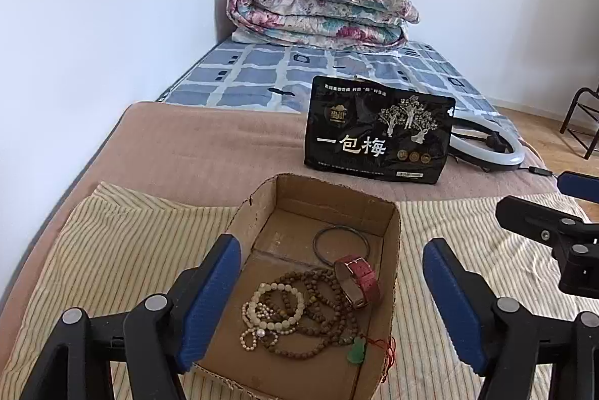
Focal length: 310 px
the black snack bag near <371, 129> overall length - 233 millimeters.
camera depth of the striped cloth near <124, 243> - 320 millimeters.
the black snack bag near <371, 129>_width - 151 millimeters.
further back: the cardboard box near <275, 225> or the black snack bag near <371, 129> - The black snack bag.
